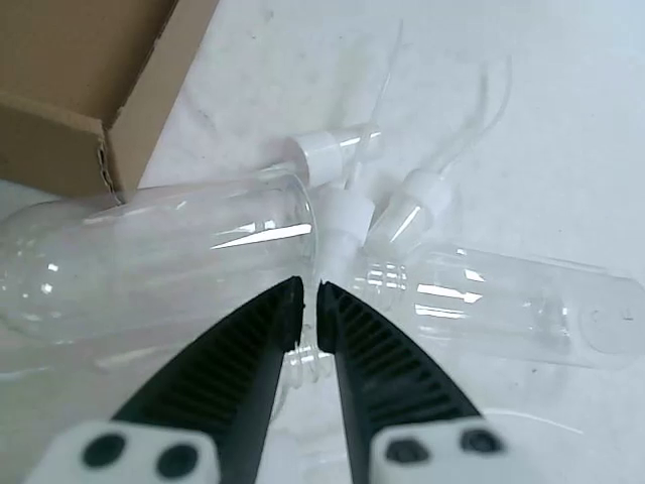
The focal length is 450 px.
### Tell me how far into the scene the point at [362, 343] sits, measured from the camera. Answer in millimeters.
111 millimeters

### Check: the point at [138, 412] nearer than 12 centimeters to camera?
yes

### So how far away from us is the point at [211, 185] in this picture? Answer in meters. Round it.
0.19 meters

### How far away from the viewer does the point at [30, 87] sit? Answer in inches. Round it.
7 inches

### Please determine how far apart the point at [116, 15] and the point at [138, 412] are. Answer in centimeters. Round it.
19 centimeters

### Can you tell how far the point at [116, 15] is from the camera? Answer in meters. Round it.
0.21 meters

